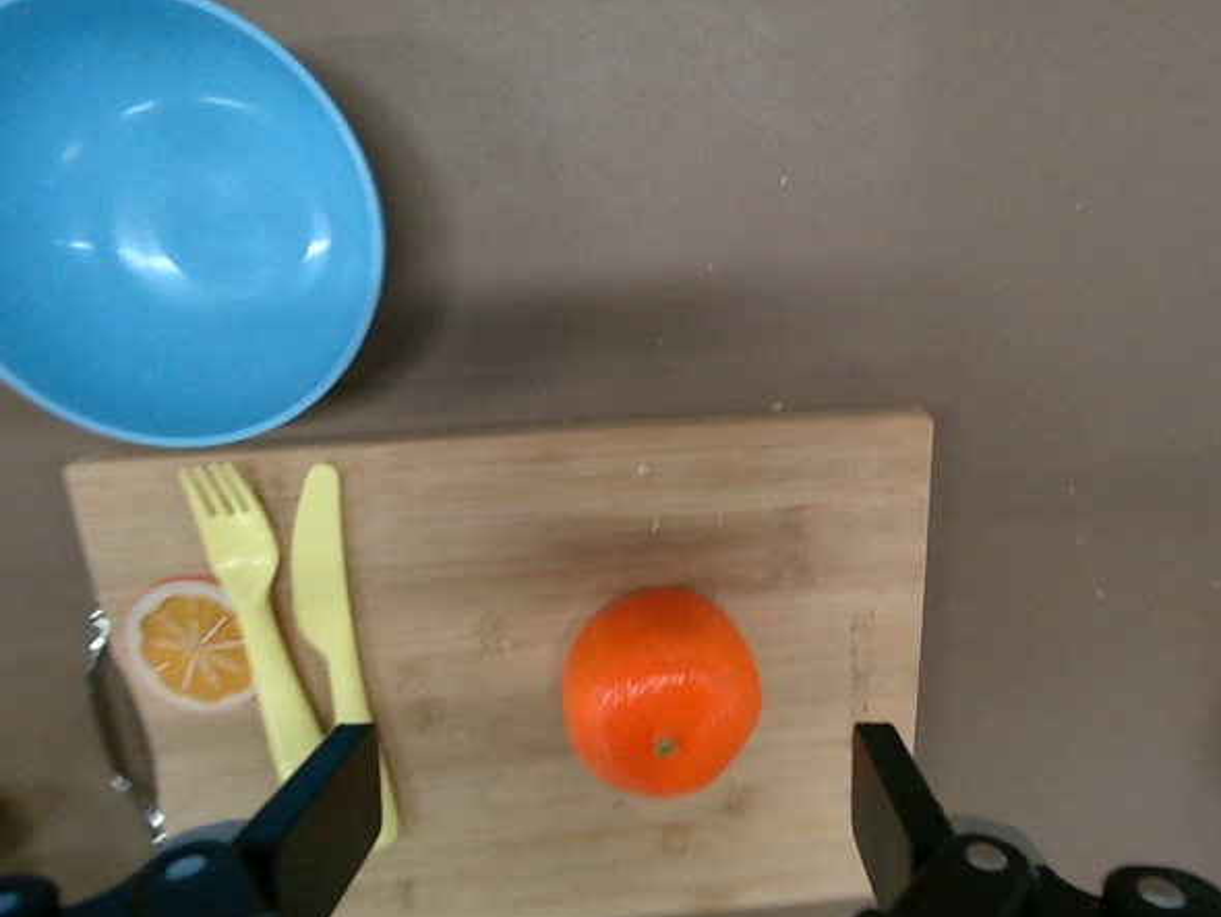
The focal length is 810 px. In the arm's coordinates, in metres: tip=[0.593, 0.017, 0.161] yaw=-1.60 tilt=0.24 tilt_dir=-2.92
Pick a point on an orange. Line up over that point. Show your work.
Orange: at (659, 682)
Spot straight below the gripper: (617, 474)
Error right in the picture ~ 0.013 m
Error up in the picture ~ -0.057 m
Picture right, in the arm's axes = (cos(yaw), sin(yaw)) = (cos(-1.60), sin(-1.60)) = (-0.029, -1.000)
Picture up, in the arm's axes = (-sin(yaw), cos(yaw)) = (1.000, -0.029)
Move = error right * picture right + error up * picture up = 0.013 * (-0.029, -1.000) + (-0.057) * (1.000, -0.029) = (-0.057, -0.011) m
New position = tip + move = (0.593, 0.017) + (-0.057, -0.011) = (0.536, 0.006) m
Length of the move = sqrt((-0.057)**2 + (-0.011)**2) = 0.058 m
Already lined up (within 0.02 m)? 0.058 >= 0.02, so no
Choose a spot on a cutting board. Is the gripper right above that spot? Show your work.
Cutting board: at (489, 541)
Spot straight below the gripper: (617, 474)
Error right in the picture ~ -0.051 m
Error up in the picture ~ -0.026 m
Picture right, in the arm's axes = (cos(yaw), sin(yaw)) = (cos(-1.60), sin(-1.60)) = (-0.029, -1.000)
Picture up, in the arm's axes = (-sin(yaw), cos(yaw)) = (1.000, -0.029)
Move = error right * picture right + error up * picture up = -0.051 * (-0.029, -1.000) + (-0.026) * (1.000, -0.029) = (-0.025, 0.052) m
New position = tip + move = (0.593, 0.017) + (-0.025, 0.052) = (0.568, 0.069) m
Length of the move = sqrt((-0.025)**2 + 0.052**2) = 0.058 m
Lined up (within 0.02 m)? 0.058 >= 0.02, so no
